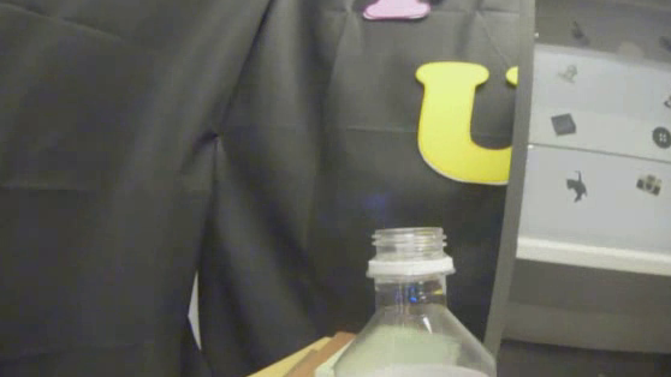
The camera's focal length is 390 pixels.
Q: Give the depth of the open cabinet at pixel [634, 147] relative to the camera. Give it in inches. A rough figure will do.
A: It's roughly 20 in from the lens.
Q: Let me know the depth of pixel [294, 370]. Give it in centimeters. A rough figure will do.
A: That's 53 cm.
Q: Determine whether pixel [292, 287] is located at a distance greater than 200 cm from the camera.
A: Nope
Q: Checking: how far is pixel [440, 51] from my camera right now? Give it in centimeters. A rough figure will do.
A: 90 cm.
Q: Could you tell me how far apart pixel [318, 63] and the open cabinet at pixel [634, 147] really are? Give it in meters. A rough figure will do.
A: About 0.83 m, straight-line.
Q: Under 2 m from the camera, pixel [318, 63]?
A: Yep
